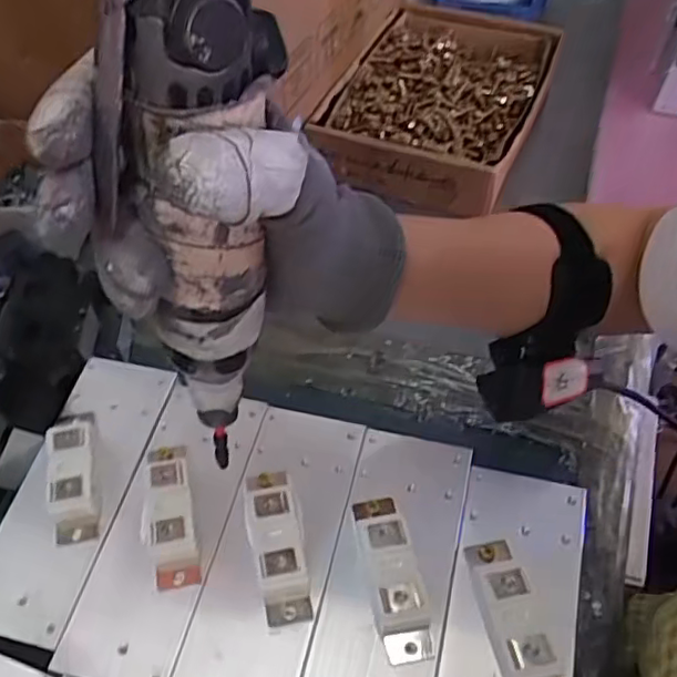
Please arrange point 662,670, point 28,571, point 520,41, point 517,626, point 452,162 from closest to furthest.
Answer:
point 662,670, point 517,626, point 28,571, point 452,162, point 520,41

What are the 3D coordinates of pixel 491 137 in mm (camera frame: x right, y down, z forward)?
(127, -165, 592)

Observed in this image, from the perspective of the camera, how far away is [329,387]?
48.3 cm

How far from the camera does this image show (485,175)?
55.9 cm

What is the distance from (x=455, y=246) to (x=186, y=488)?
0.652 ft

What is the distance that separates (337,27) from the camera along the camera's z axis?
0.598 m

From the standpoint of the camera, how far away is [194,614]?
34.2cm

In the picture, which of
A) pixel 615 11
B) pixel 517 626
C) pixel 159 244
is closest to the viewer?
pixel 159 244

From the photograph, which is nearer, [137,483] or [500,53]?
[137,483]

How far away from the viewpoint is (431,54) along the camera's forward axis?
2.141ft

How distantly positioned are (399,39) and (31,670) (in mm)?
615

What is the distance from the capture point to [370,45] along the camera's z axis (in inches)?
25.84

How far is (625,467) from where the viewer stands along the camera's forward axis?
0.445m

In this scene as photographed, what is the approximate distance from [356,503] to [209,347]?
0.176 m

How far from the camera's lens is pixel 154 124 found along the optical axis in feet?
0.620

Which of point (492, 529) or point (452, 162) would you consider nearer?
point (492, 529)

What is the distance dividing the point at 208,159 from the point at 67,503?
26.6 centimetres

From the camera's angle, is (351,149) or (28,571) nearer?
(28,571)

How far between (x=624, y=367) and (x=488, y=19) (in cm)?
39.8

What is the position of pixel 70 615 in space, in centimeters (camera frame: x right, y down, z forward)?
(-14.8, 15.2, 34.2)

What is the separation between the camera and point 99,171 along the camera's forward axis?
0.660 ft

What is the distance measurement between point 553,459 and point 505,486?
2.79 inches

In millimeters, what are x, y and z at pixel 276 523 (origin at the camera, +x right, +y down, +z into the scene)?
(-35, 103, 358)
